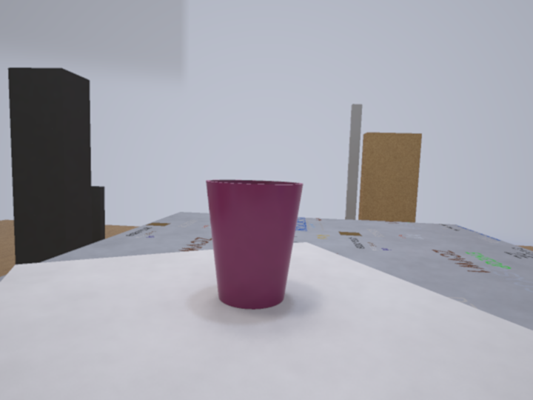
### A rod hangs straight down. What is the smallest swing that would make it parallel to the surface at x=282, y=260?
7°

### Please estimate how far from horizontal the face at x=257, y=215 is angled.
83°

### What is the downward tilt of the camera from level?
5°

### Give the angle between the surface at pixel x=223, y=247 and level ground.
83°

